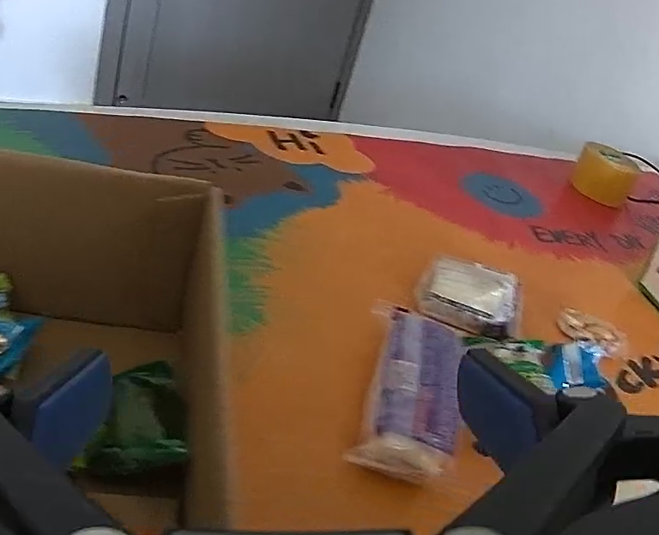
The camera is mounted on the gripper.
Is the spot at <407, 514> nearer to the camera than the spot at <480, 109>, or the other way round?
=> The spot at <407, 514> is nearer.
Estimate the distance that separates the spot at <545, 462> and the spot at <305, 427>.
=> About 257 millimetres, straight-line.
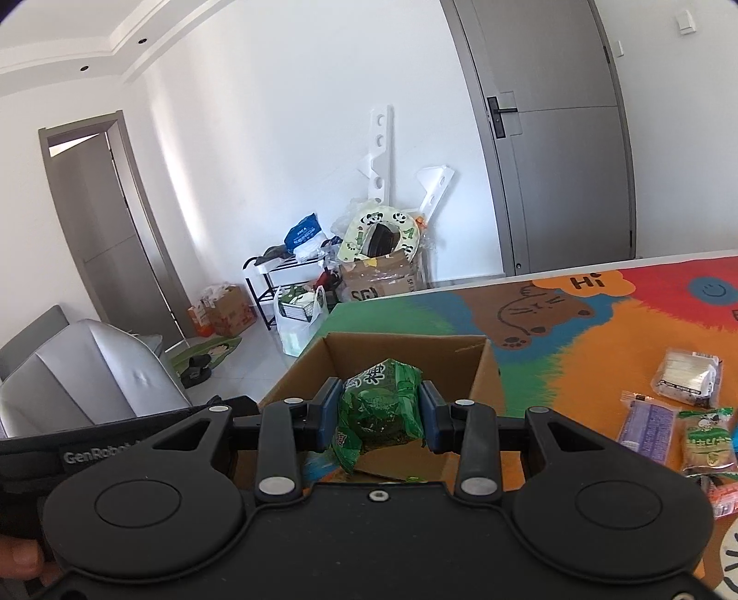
Is the spot at <173, 45> nearer to the camera than the spot at <643, 193>, or the other way round?
=> The spot at <643, 193> is nearer.
Estimate the distance that separates the spot at <173, 45> and the spot at <643, 193>.
=> About 3164 millimetres, straight-line.
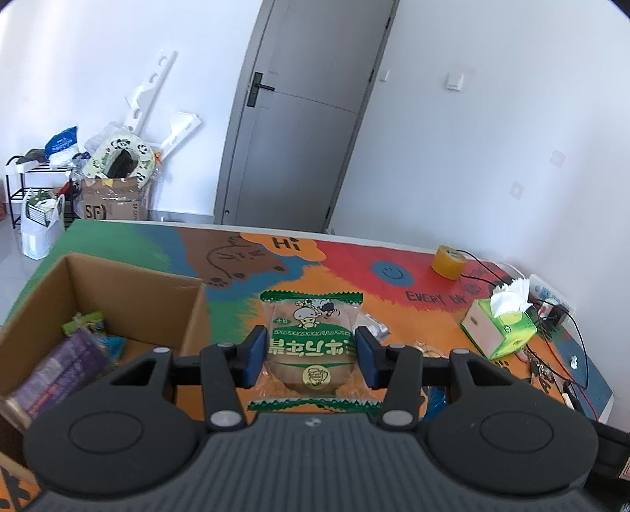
Is the spot at <378, 103> nearer to the camera than the spot at <484, 331>, or the other way round?
=> The spot at <484, 331> is nearer.
Estimate the distance that separates the spot at <235, 104> and the spot at <226, 57>.
=> About 322 millimetres, straight-line.
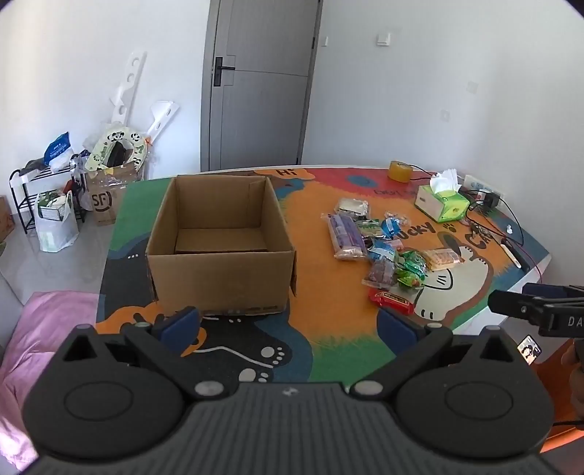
Is the spot at <345, 174> nearer to the camera than the spot at <166, 412>, or the other way round?
=> The spot at <166, 412> is nearer.
Estimate the distance that separates the spot at <159, 117> and the spot at <418, 211>.
=> About 1719 millimetres, straight-line.
